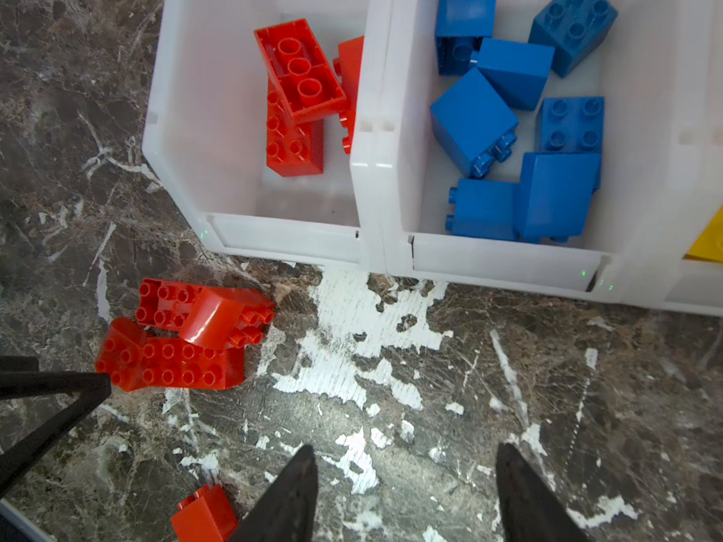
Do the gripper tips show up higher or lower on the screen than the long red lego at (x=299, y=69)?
Lower.
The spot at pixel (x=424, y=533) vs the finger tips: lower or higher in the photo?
Lower.
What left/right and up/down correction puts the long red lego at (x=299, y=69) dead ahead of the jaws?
2.4 inches to the left; 4.3 inches up.
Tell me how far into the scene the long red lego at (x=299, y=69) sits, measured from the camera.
7.2 inches.
